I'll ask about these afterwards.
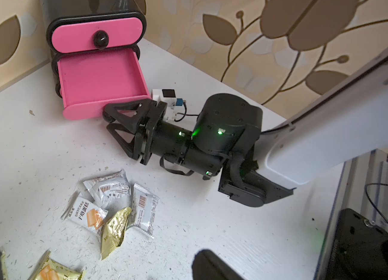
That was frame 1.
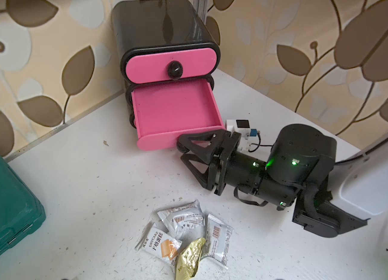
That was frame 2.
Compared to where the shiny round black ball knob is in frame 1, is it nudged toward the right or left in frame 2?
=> right
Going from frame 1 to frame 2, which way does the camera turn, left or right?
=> left
